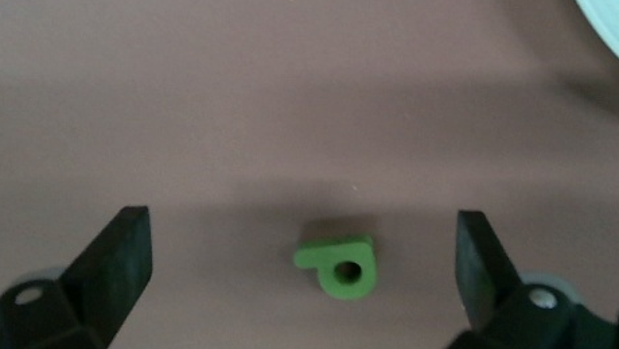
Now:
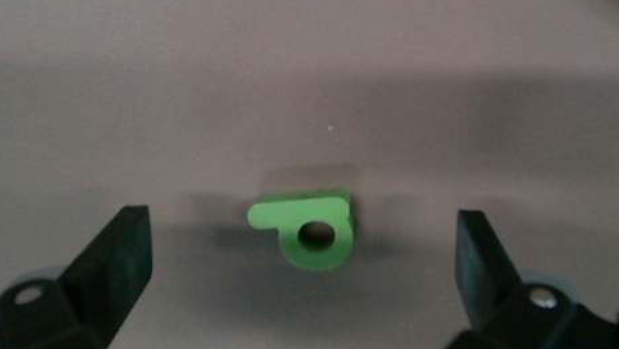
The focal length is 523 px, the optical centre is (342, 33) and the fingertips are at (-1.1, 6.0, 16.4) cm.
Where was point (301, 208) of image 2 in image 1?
[335, 251]
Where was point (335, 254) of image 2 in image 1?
[363, 285]
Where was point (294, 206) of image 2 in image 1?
[329, 250]
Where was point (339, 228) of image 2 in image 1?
[365, 265]
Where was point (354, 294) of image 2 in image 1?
[379, 320]
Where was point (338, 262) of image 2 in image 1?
[365, 291]
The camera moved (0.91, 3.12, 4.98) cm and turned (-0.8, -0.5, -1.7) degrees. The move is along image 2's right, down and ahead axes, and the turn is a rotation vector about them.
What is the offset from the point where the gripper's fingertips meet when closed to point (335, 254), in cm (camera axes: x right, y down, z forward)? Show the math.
Match in image 1: (363, 285)
Lens distortion: small
Without the rotation = (363, 285) rotated by (0.8, 0.5, 1.7) degrees = (360, 277)
Parallax in x = 360 − 335 = 25 px
Pixels from centre = 360 − 342 = 18 px
Depth = (focal length × move right − pixels from centre × move ahead) ÷ parallax = (523 × 0.91 − 18 × 4.98) ÷ 25 = (475.93 − 89.64) ÷ 25 = 386.29 ÷ 25 = 15.5 cm
Right of the camera = (x − centre x) × depth ÷ focal length = (335 − 342) × 15.5 ÷ 523 = -0.2 cm
Down from the camera = (y − centre y) × depth ÷ focal length = (254 − 33) × 15.5 ÷ 523 = 6.5 cm
Offset = (right, down, depth) − fingertips = (-0.2, 6.5, 15.5) − (-1.1, 6.0, 16.4) = (0.9, 0.5, -0.9) cm
Between the fingers? yes
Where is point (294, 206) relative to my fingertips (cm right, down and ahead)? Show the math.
Match in image 1: (329, 250)
Lens distortion: small
Without the rotation = (329, 250) rotated by (0.8, 0.5, 1.7) degrees = (327, 241)
Parallax in y = 241 − 206 = 35 px
Pixels from centre = 241 − 33 = 208 px
Depth = (focal length × move down − pixels from centre × move ahead) ÷ parallax = (523 × 3.12 − 208 × 4.98) ÷ 35 = (1631.76 − 1035.84) ÷ 35 = 595.92 ÷ 35 = 17.0 cm
Right of the camera = (x − centre x) × depth ÷ focal length = (294 − 342) × 17.0 ÷ 523 = -1.6 cm
Down from the camera = (y − centre y) × depth ÷ focal length = (206 − 33) × 17.0 ÷ 523 = 5.6 cm
Offset = (right, down, depth) − fingertips = (-1.6, 5.6, 17.0) − (-1.1, 6.0, 16.4) = (-0.5, -0.4, 0.6) cm
Between the fingers? maybe
